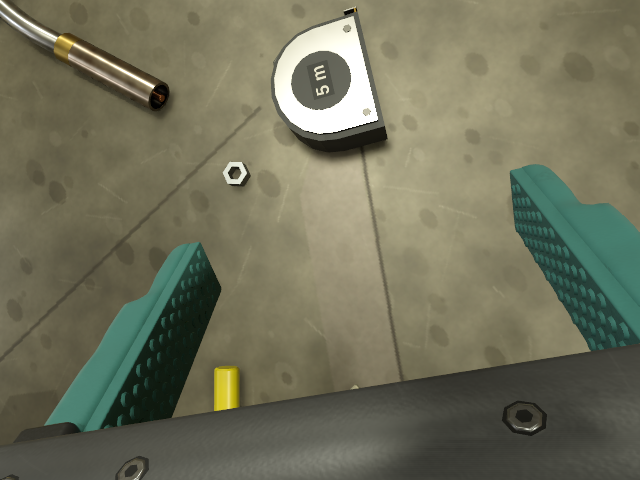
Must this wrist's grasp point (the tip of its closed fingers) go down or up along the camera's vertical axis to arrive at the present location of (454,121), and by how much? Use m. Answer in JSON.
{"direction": "up", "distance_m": 0.078}

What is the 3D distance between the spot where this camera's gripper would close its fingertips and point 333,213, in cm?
18.3

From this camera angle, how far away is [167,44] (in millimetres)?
374

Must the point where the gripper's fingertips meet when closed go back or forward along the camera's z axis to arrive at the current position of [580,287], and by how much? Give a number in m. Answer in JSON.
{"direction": "back", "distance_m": 0.055}

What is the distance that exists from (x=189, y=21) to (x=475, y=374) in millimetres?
381

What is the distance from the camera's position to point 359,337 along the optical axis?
322 mm

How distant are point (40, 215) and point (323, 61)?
254mm

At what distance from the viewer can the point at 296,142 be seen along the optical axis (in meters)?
0.345

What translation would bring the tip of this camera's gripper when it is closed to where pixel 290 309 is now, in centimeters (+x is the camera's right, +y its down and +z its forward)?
(-3.1, 5.0, 18.2)

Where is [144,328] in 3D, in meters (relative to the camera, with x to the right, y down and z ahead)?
(-0.044, 0.022, 0.120)

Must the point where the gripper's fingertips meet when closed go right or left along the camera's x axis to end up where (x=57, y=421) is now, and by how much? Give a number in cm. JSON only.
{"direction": "left", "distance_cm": 6.3}

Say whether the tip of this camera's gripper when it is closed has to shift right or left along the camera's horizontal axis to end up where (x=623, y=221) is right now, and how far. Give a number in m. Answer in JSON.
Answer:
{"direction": "right", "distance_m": 0.054}

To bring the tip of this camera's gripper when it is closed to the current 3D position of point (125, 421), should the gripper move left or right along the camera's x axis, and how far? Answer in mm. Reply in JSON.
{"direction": "left", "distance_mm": 51}

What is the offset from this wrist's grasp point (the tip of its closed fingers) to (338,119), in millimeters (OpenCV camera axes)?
(1, -75, 155)

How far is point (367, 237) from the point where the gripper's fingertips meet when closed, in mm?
177

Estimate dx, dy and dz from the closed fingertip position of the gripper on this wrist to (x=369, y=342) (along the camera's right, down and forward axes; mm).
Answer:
(22, 70, 168)

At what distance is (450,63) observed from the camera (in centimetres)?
32.7

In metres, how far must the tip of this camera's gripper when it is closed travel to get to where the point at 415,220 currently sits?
0.178

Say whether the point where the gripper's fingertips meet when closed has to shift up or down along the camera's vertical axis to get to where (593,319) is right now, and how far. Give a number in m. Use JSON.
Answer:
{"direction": "down", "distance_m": 0.017}

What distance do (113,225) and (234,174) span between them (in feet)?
0.340
